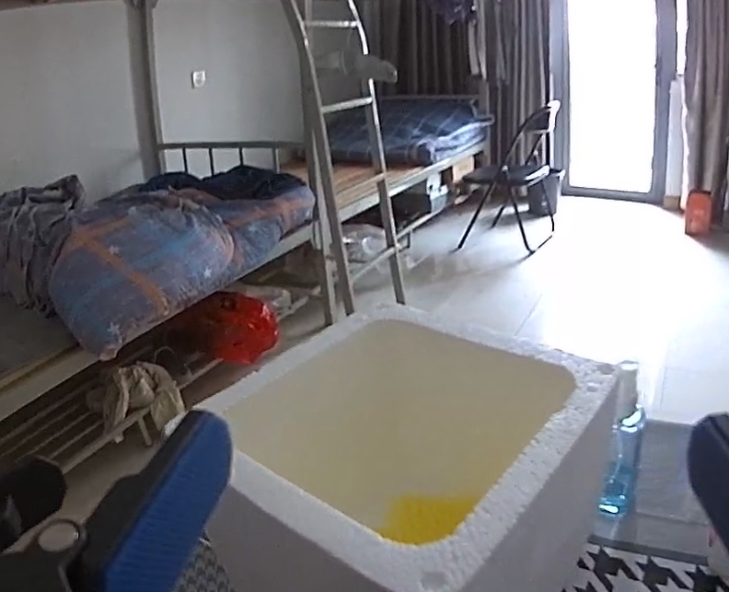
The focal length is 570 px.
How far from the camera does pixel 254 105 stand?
3.10m

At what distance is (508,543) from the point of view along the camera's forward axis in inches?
7.74

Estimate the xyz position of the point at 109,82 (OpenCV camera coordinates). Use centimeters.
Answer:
(-120.0, -92.9, 225.6)

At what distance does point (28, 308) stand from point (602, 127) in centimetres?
352.8

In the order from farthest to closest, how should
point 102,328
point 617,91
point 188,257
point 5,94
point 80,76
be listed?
1. point 617,91
2. point 80,76
3. point 5,94
4. point 188,257
5. point 102,328

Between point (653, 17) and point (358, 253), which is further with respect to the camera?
point (653, 17)

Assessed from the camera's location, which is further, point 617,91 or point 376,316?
point 617,91

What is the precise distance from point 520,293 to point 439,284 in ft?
1.25

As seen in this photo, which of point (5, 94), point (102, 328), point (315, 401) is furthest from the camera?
point (5, 94)

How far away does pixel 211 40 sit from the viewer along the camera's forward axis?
106.59 inches

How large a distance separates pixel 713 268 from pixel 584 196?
1429 mm

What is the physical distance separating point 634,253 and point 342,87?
68.96 inches

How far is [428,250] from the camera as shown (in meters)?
3.06

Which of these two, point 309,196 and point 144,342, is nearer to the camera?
point 144,342

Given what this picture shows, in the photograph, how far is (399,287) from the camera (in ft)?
7.78

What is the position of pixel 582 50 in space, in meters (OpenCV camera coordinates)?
(1.437, -1.668, 3.357)

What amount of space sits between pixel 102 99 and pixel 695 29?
3.36 metres

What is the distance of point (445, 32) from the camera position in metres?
3.62

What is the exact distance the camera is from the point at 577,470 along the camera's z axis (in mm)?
248

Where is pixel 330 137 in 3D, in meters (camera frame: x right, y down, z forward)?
(-0.214, -0.929, 3.257)

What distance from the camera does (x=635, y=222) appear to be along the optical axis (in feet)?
10.44

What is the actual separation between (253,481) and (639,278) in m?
2.63

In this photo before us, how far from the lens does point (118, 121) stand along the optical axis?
2355 millimetres
